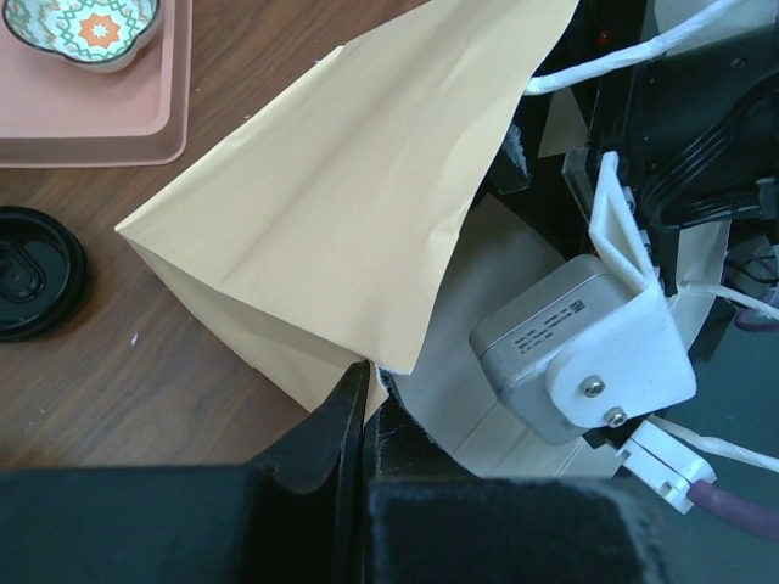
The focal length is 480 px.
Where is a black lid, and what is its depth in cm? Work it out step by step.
Pixel: (41, 256)
Edge pixels: (43, 213), (43, 331)
Apparent size = 331 - 213 = 118 px
Real size ≈ 7.9 cm
Distance = focal length × real size / apparent size = 480 × 7.9 / 118 = 32.1 cm
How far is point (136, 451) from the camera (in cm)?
33.0
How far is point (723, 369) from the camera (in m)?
0.441
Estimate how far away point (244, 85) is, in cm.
39.9
